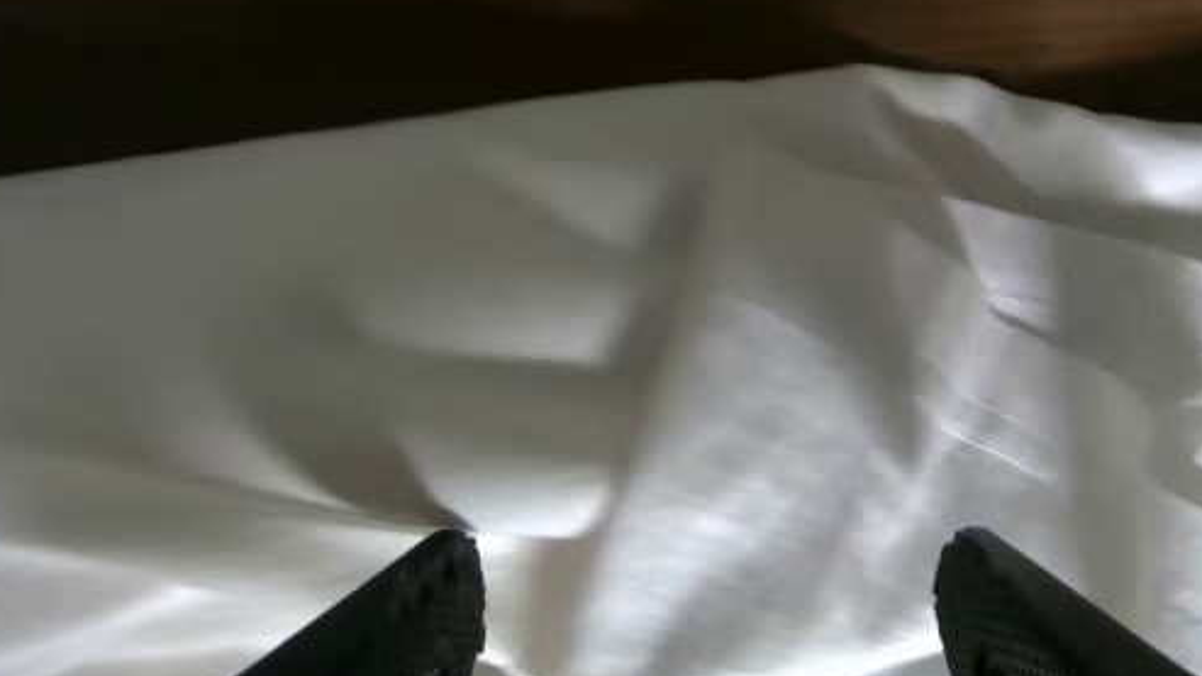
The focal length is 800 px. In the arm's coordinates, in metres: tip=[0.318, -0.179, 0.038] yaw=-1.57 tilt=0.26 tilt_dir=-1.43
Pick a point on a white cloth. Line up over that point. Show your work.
White cloth: pixel (698, 328)
Going straight down, the gripper lands at: (659, 436)
Error right in the image ≈ 0.007 m
Error up in the image ≈ 0.016 m
Image right, in the arm's axes = (cos(yaw), sin(yaw)) = (cos(-1.57), sin(-1.57)) = (0.001, -1.000)
Image up, in the arm's axes = (-sin(yaw), cos(yaw)) = (1.000, 0.001)
Move = error right × image right + error up × image up = 0.007 × (0.001, -1.000) + 0.016 × (1.000, 0.001) = (0.016, -0.007) m
New position = tip + move = (0.318, -0.179) + (0.016, -0.007) = (0.334, -0.186) m
Distance to move = √(0.016² + (-0.007)²) = 0.017 m
Lined up to begin with (within 0.02 m)? 0.017 < 0.02, so yes
